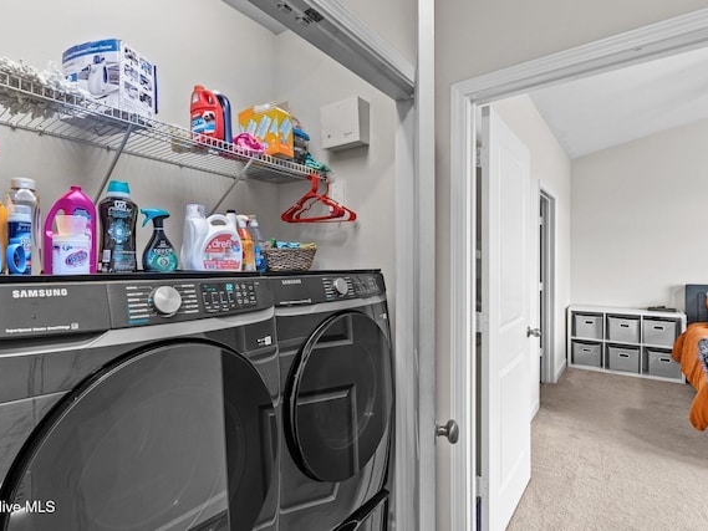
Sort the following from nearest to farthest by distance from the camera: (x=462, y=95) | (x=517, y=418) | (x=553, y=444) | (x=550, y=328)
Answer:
(x=462, y=95)
(x=517, y=418)
(x=553, y=444)
(x=550, y=328)

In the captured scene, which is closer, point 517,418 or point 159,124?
point 159,124

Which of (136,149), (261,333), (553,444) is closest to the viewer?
(261,333)

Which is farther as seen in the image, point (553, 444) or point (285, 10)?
point (553, 444)

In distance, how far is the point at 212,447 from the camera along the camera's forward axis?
0.77 metres

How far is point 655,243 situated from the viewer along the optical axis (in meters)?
5.22

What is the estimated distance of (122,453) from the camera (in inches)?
25.0

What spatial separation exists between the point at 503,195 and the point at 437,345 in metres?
0.89

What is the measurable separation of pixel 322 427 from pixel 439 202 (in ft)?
3.26

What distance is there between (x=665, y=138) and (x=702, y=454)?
3931 millimetres

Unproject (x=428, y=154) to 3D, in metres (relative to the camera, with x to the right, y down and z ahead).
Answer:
(0.17, -0.25, 0.90)

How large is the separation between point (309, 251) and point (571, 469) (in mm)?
2480

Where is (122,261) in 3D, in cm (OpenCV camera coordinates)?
(-60, -1, 103)

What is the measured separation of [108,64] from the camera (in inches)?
38.7

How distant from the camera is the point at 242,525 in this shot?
84cm

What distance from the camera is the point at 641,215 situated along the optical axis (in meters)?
5.29

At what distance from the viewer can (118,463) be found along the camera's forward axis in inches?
24.9

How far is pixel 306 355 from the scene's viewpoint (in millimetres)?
1050

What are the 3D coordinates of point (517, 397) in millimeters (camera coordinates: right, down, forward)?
(914, 742, 2301)

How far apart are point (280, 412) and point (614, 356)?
5.30m

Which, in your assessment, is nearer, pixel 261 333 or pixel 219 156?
pixel 261 333

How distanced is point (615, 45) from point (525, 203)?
133 cm

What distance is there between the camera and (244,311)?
2.93 ft
